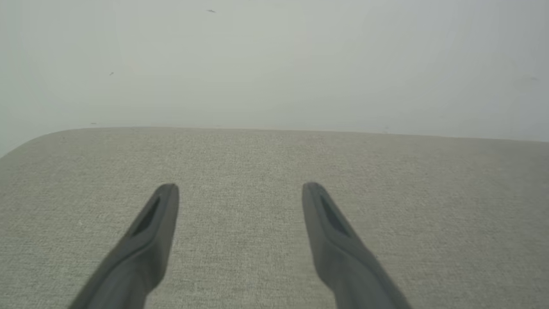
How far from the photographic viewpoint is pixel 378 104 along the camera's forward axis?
2.262ft

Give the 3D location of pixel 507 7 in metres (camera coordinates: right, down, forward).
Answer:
(0.431, -0.273, 0.609)

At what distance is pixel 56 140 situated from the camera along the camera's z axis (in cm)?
45.8

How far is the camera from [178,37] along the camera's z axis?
24.10 inches

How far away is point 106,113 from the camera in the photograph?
2.243 ft

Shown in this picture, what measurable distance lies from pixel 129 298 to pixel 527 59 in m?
0.826

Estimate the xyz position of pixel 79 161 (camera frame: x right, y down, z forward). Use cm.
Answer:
(-25.3, 0.9, 38.7)

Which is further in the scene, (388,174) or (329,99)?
(329,99)

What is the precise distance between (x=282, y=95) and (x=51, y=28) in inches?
18.94

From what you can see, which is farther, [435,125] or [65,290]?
[435,125]

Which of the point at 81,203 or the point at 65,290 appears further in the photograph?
the point at 81,203

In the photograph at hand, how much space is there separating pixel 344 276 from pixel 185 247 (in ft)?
0.704

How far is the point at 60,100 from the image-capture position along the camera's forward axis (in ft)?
2.182

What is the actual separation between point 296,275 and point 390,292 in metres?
0.191

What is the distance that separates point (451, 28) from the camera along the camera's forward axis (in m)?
0.623

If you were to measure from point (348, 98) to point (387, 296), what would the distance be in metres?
0.645

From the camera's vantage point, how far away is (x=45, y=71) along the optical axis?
2.075 ft

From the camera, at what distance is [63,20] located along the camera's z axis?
0.587m

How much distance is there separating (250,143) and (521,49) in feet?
1.918

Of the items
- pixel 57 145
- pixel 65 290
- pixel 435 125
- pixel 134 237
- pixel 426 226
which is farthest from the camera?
pixel 435 125

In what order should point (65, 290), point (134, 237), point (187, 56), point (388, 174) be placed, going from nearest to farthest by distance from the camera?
point (134, 237) < point (65, 290) < point (388, 174) < point (187, 56)

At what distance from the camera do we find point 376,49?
2.085 feet

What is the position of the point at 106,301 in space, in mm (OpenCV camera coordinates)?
(-35, 31, 61)
